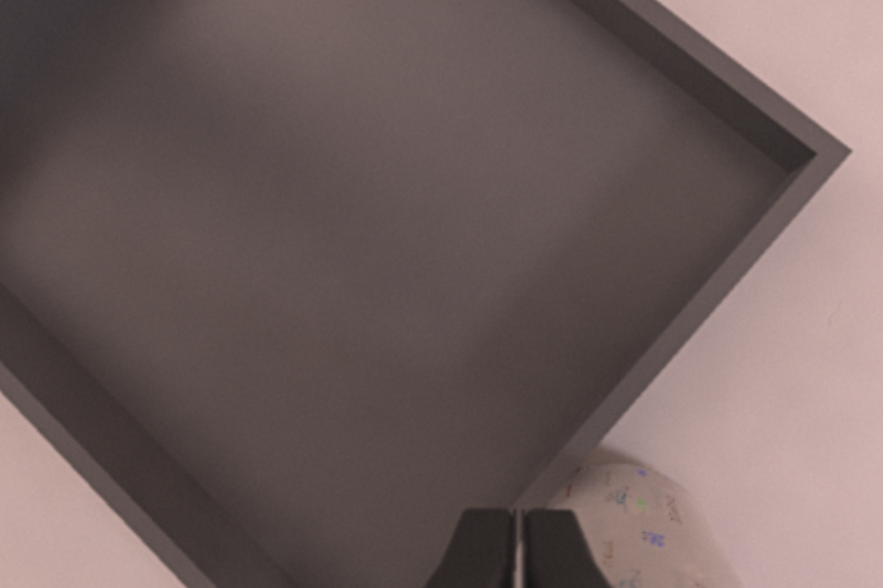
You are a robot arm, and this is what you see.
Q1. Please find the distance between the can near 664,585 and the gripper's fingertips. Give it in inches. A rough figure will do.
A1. About 1 inch straight-line.

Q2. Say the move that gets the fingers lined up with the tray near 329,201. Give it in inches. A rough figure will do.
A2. The move is 3 inches to the left and 2 inches up.

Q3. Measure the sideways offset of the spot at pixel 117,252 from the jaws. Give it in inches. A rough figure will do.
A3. 6 inches to the left.

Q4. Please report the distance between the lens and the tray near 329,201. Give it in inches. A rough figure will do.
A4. That's 10 inches.

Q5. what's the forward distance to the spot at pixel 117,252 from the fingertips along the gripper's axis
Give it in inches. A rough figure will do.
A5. 5 inches.

